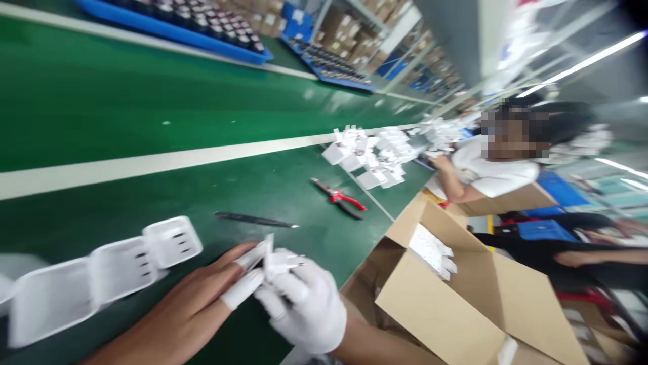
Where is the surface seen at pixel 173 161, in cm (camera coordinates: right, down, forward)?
(-23.5, -4.2, 25.1)

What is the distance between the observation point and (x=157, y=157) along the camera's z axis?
0.251 meters

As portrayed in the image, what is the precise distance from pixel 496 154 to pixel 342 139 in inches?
28.36

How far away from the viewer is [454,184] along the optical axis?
758mm

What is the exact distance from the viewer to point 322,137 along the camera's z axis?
47.6 centimetres

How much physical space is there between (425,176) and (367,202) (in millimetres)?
439

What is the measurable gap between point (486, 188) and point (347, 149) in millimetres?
722

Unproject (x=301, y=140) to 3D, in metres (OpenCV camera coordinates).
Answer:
(-0.053, -0.145, 0.422)

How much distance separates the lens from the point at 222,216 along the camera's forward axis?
0.783 feet

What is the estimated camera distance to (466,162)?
77.1 centimetres

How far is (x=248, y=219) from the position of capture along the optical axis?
0.826ft

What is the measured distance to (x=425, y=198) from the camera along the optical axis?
0.748m

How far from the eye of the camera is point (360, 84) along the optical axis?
0.951 m

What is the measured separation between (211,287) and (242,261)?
0.119ft

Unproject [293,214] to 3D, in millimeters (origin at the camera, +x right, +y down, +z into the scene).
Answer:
(-52, 82, 299)

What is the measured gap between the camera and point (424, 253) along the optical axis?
80.9 cm
